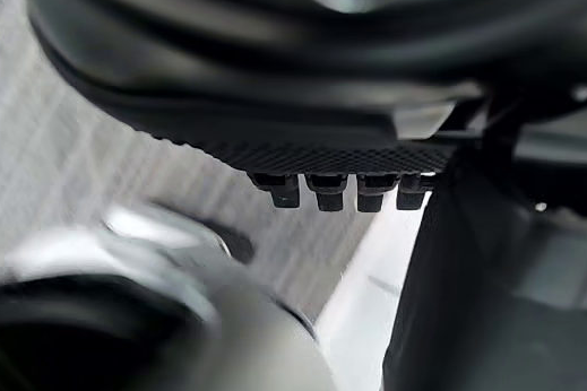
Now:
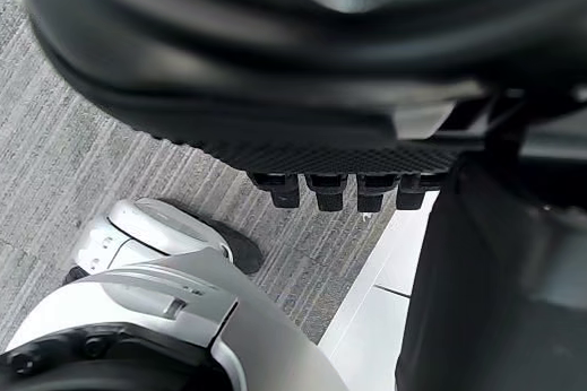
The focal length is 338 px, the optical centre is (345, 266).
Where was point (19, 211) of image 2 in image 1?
[10, 215]
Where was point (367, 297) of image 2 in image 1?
[356, 289]
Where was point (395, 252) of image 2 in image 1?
[383, 243]
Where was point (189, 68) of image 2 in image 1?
on the gripper
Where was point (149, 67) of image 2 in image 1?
on the gripper
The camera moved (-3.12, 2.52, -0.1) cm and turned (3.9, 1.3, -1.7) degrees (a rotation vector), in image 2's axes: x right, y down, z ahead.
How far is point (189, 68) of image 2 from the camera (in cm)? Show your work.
Match in image 1: it moves with the camera, so can't triangulate
Depth by eye: about 4.9 cm
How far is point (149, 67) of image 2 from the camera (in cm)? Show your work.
Match in image 1: it moves with the camera, so can't triangulate
Depth by eye: about 4.9 cm
